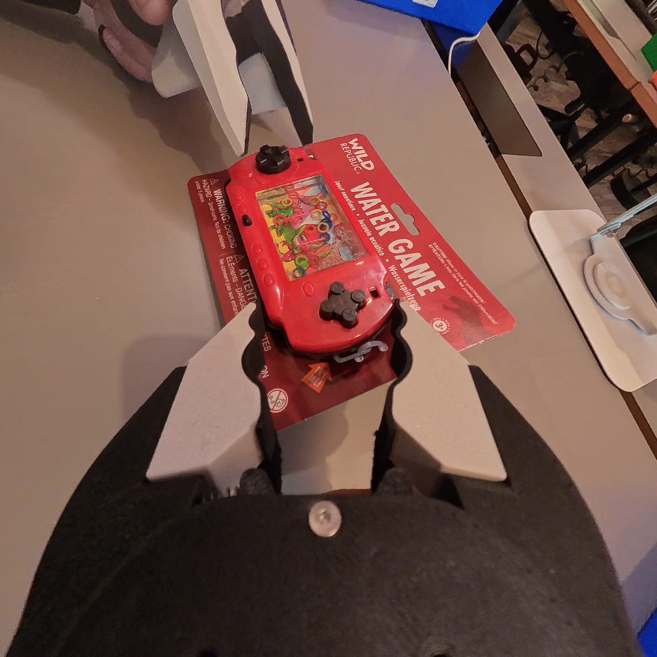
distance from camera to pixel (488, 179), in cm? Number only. 33.7
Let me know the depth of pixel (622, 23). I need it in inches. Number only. 49.8
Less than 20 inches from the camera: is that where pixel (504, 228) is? yep
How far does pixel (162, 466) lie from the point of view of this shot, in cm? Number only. 6.1
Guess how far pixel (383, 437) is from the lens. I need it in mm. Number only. 192
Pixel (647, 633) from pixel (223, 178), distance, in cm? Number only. 45.8
